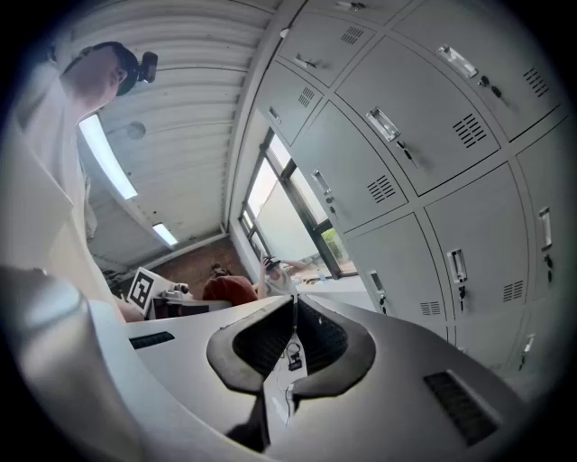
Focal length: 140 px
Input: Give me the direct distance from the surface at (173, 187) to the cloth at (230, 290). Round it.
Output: 259 cm
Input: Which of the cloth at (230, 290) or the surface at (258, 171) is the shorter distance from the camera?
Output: the cloth at (230, 290)
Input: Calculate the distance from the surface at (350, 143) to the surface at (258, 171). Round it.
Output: 212 cm
